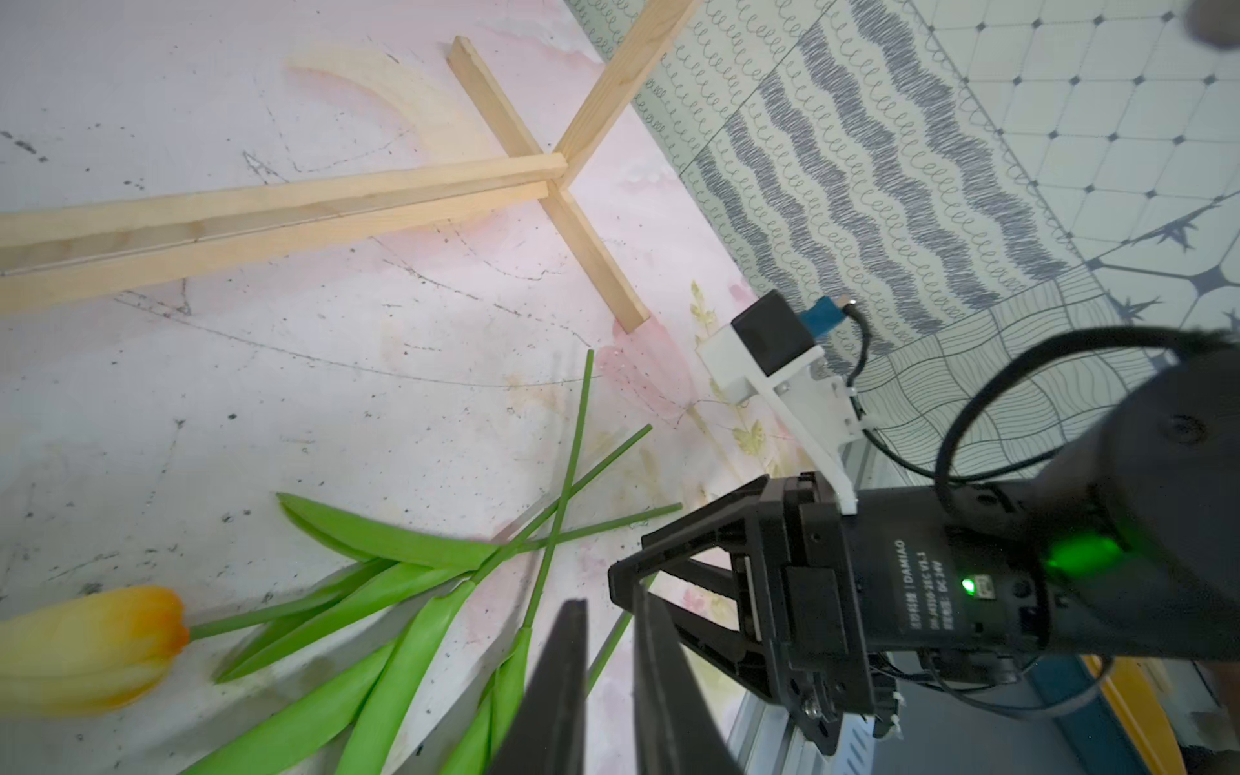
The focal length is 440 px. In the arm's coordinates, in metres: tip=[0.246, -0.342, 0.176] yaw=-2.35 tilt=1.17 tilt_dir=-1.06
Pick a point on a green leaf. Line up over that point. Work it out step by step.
Green leaf: pixel (385, 708)
Going straight down, the gripper lands at: (427, 670)
Offset right in the picture ≈ -0.018 m
Offset up in the picture ≈ -0.015 m
Picture right, in the arm's axes = (cos(yaw), sin(yaw)) = (cos(-2.35), sin(-2.35)) = (-0.703, -0.711)
Picture up, in the arm's axes = (-sin(yaw), cos(yaw)) = (0.711, -0.703)
Move = offset right × picture right + offset up × picture up = -0.018 × (-0.703, -0.711) + (-0.015) × (0.711, -0.703) = (0.002, 0.023) m
New position = tip + move = (0.246, -0.342) + (0.002, 0.023) = (0.248, -0.319) m
Distance to move = √(0.002² + 0.023²) = 0.023 m
Lined up to begin with (within 0.02 m)? 0.023 ≥ 0.02, so no
